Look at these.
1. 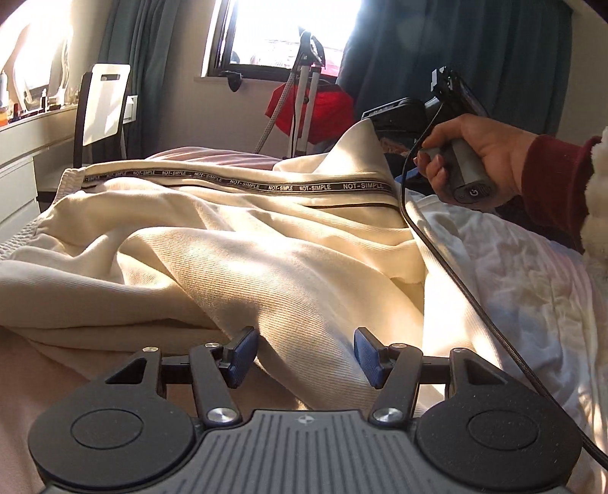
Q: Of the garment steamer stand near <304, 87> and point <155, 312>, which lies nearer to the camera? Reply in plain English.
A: Should be point <155, 312>.
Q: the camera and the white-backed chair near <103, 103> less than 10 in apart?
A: No.
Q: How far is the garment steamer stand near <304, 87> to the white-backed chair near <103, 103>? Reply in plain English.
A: Around 33.9 in.
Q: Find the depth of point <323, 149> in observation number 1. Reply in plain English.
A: It's 54.1 in away.
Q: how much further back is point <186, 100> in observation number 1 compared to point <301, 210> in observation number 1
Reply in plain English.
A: Roughly 43.1 in.
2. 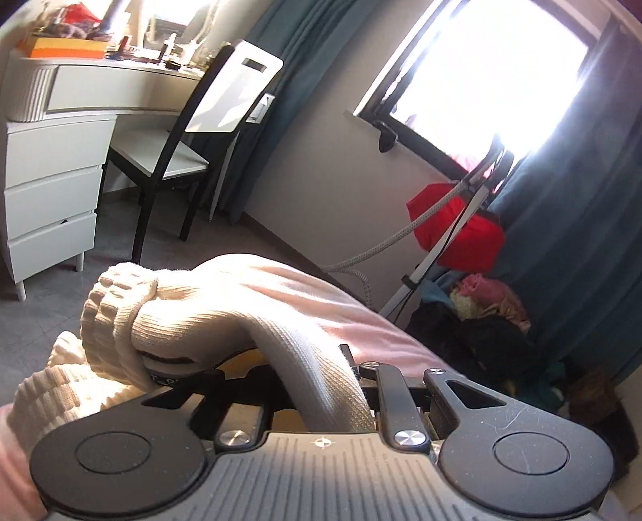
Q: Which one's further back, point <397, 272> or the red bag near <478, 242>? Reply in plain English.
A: Point <397, 272> is the farther one.
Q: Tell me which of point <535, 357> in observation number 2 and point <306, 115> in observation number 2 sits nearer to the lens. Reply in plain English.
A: Point <535, 357> in observation number 2 sits closer.
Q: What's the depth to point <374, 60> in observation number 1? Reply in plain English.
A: I'd say 46.9 in.
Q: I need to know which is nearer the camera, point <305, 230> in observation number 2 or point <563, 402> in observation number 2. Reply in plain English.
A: That's point <563, 402> in observation number 2.
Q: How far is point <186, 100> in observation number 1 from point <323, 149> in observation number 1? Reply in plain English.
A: approx 35.8 in
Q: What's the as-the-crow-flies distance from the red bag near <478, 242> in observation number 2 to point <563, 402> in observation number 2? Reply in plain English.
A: My estimate is 30.7 in.
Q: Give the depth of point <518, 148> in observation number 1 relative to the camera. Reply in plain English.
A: I'd say 7.4 in.
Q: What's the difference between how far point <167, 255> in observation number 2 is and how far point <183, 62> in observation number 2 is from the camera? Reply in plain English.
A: My estimate is 13.7 in.
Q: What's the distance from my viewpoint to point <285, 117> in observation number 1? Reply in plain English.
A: Around 44.8 in.
